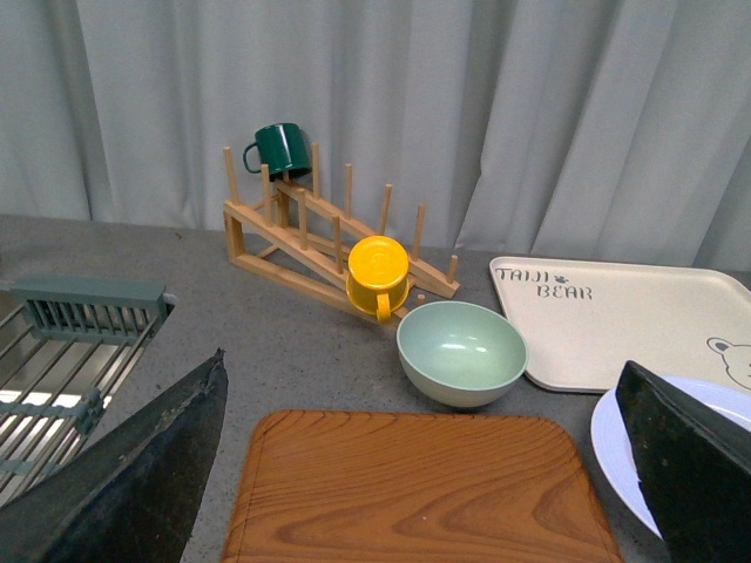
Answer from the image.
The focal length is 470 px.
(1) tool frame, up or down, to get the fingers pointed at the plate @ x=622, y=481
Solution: down
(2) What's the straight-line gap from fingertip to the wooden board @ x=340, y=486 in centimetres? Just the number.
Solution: 32.9
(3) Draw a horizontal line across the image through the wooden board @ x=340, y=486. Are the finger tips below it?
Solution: no
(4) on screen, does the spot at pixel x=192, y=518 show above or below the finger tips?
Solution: below
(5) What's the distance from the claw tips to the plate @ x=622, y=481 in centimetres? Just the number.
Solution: 37.7
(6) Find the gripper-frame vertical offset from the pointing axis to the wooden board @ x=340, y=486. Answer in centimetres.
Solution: 27.4 down
